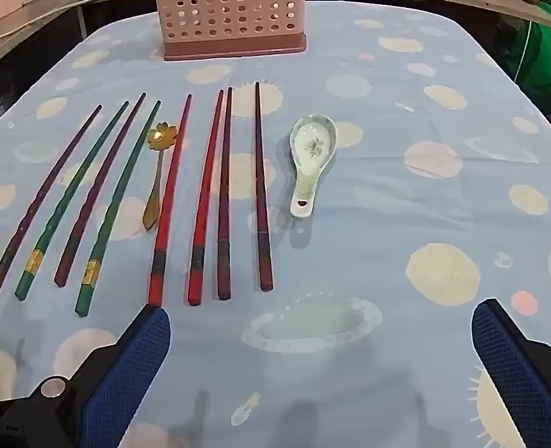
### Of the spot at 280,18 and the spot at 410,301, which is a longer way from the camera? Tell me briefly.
The spot at 280,18 is further.

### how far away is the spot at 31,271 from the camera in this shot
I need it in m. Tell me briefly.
0.230 m or so.

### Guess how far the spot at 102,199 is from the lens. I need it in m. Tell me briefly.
Roughly 0.273 m from the viewpoint.

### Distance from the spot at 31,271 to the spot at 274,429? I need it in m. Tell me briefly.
Somewhere around 0.200 m.

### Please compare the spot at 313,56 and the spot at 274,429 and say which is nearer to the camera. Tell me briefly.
That would be the spot at 274,429.

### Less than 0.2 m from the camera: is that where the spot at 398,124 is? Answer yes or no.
no

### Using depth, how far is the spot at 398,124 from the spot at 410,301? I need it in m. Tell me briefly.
Approximately 0.178 m.

